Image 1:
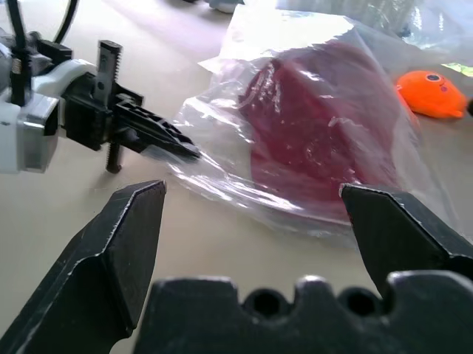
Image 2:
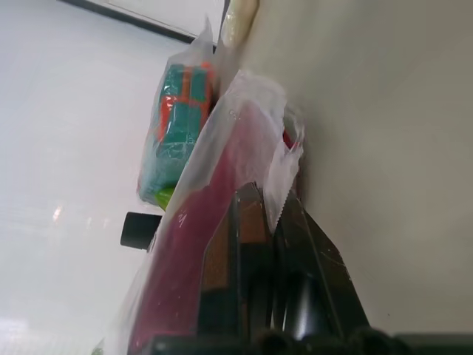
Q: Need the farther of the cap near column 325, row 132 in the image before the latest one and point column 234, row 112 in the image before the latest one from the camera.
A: Point column 234, row 112 in the image before the latest one
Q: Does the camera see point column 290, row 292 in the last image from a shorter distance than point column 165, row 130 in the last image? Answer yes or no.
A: Yes
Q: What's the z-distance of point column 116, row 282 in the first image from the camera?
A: ~0.062 metres
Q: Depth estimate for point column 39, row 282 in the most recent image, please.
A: ~0.589 metres
